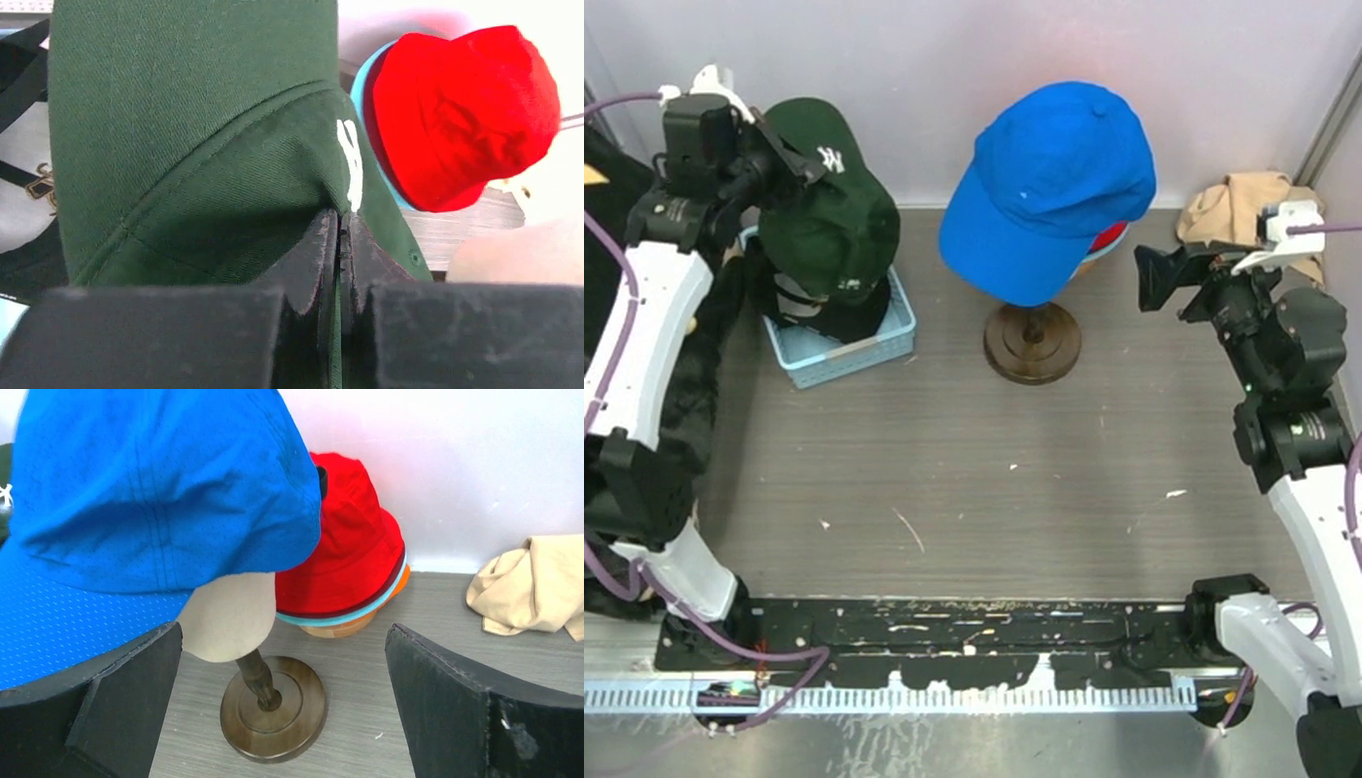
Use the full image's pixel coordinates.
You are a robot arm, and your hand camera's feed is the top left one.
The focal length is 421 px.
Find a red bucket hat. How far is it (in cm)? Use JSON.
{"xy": [465, 113], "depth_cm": 42.0}
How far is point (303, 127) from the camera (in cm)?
13.4
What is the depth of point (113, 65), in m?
0.11
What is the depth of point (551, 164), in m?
0.88
